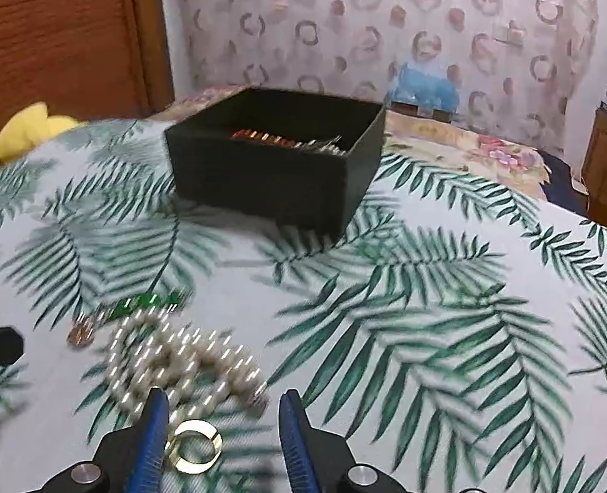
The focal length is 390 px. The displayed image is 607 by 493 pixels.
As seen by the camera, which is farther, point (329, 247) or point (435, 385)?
point (329, 247)

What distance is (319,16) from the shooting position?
1.834 metres

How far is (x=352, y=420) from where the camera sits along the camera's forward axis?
146mm

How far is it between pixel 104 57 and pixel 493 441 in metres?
1.411

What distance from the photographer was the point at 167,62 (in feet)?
7.000

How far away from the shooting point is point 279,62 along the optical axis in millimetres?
2048

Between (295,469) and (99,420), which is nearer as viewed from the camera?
(295,469)

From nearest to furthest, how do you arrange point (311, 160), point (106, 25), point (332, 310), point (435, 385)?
1. point (435, 385)
2. point (332, 310)
3. point (311, 160)
4. point (106, 25)

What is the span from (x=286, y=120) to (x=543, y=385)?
28.4 centimetres

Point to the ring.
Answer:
(194,443)

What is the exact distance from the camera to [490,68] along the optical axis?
5.578ft

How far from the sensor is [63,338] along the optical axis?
0.169 meters

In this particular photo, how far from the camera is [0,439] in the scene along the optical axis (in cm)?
11.7

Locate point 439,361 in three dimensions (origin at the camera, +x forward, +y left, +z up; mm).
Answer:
(172, -67, -52)

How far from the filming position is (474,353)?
17.5cm

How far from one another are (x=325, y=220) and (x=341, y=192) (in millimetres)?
24

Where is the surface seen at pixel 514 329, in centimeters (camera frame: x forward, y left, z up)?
(18.9, -12.0, -4.0)

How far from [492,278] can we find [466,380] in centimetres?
8.3
